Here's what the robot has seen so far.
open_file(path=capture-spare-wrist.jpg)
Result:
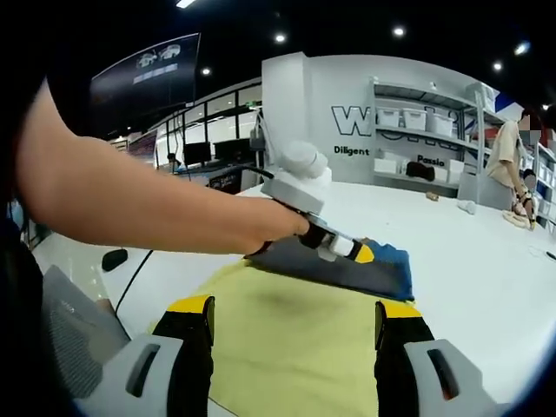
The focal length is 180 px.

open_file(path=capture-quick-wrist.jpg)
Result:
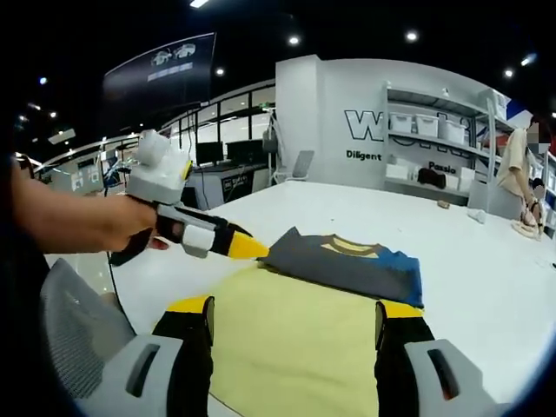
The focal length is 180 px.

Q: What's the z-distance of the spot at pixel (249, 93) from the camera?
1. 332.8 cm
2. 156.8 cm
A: 1
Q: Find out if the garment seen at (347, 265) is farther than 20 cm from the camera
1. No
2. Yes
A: 2
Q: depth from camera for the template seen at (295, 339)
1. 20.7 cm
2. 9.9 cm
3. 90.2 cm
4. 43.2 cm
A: 1
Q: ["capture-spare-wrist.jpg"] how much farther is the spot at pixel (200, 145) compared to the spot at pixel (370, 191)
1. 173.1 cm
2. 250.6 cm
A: 1
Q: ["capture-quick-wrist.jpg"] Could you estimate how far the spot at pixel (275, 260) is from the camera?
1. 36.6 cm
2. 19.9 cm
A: 1
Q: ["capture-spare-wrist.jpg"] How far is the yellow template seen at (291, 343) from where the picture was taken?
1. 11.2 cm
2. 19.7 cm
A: 2
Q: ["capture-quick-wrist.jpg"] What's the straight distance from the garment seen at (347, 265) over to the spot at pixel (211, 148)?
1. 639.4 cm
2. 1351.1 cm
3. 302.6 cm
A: 3
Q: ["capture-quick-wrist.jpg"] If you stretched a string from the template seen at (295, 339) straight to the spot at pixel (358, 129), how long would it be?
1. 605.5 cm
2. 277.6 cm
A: 2
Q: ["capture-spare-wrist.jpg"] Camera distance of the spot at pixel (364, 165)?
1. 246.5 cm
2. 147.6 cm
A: 1
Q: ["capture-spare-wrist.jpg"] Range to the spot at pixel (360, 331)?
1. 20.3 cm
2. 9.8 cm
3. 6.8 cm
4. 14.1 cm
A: 1
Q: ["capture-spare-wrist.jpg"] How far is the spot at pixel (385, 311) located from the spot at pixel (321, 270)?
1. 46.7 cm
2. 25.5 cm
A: 2
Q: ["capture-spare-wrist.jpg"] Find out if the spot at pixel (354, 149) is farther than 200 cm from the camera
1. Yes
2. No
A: 1
